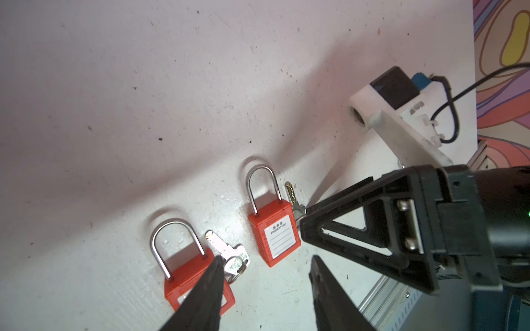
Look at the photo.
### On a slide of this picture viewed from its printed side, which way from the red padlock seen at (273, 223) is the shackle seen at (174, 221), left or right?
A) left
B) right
A

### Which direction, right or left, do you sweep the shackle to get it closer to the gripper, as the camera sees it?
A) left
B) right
B

